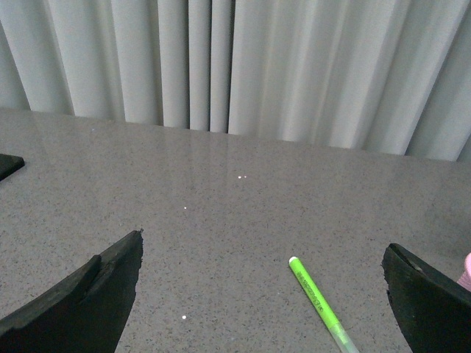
Q: Test item: indicate whether the green marker is located left or right of the gripper.
A: Right.
Q: Measure how far the green marker sits above or below the gripper's centerline in the wrist view. Use meters.
A: 0.219 m down.
Q: How far forward until the jaws are level with the green marker (meters)?
A: 0.114 m.
